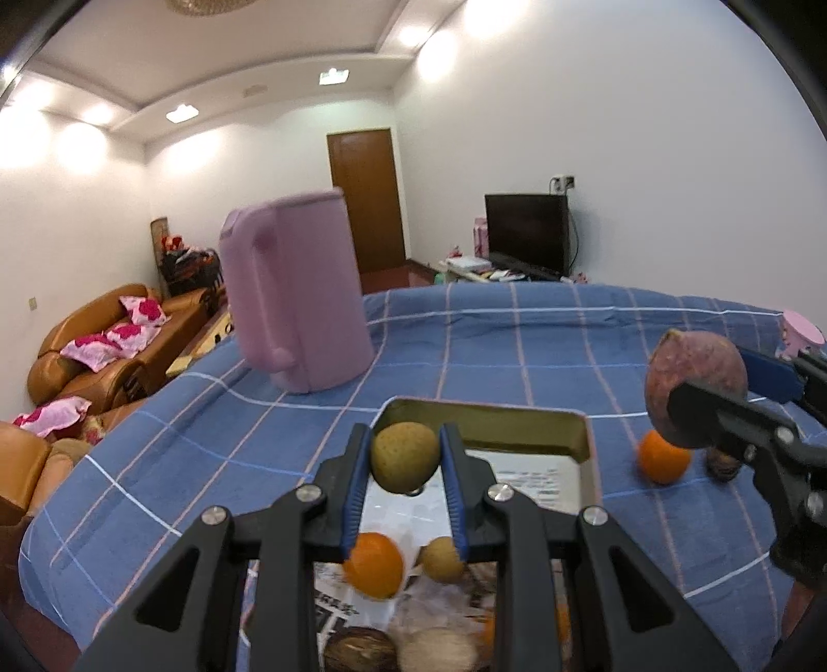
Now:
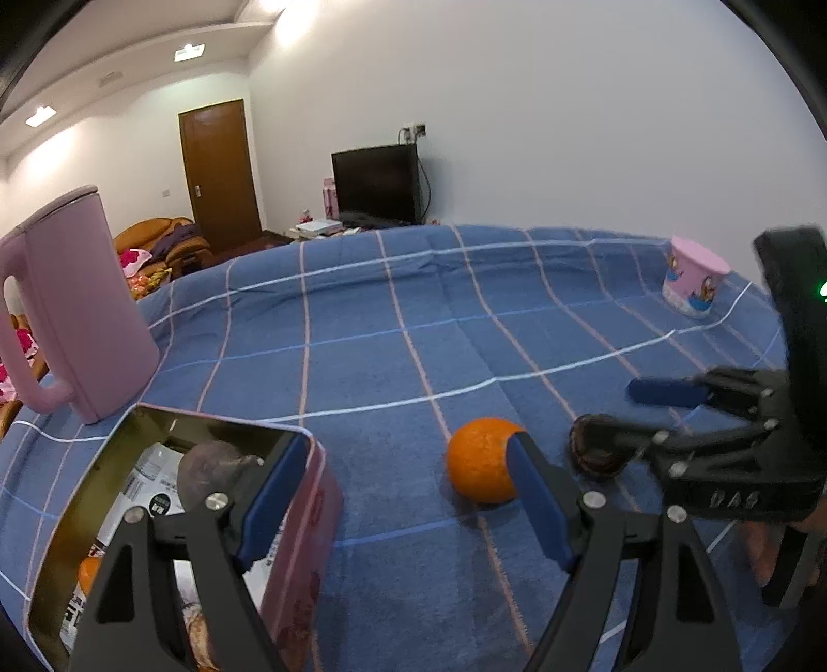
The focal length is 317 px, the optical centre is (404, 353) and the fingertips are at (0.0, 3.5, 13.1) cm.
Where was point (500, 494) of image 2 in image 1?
[672, 473]
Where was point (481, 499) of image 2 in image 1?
[659, 479]
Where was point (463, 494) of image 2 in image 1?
[648, 475]
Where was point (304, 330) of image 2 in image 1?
[517, 354]
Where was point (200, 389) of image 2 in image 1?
[434, 385]
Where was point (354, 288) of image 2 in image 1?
[553, 327]
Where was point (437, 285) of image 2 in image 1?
[616, 335]
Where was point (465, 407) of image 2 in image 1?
[644, 424]
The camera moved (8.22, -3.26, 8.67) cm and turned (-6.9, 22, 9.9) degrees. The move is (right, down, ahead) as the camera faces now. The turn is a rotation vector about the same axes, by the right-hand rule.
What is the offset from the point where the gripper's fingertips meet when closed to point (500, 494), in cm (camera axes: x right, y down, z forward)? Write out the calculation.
In image 1: (672, 473)
Lens distortion: too large to triangulate
Estimated depth: about 13.5 cm
Right of the camera: about 4.6 cm
Down from the camera: about 6.7 cm
From the fingertips = (right, down, depth) - fingertips = (4.6, 6.7, 13.5) - (0.0, 3.5, 13.1) = (4.6, 3.2, 0.4) cm
Between the fingers? no
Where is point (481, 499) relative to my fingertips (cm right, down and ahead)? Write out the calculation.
In image 1: (659, 479)
Lens distortion: too large to triangulate
Estimated depth: about 13.8 cm
Right of the camera: about 3.7 cm
Down from the camera: about 7.0 cm
From the fingertips = (right, down, depth) - fingertips = (3.7, 7.0, 13.8) - (0.0, 3.5, 13.1) = (3.7, 3.5, 0.7) cm
Between the fingers? no
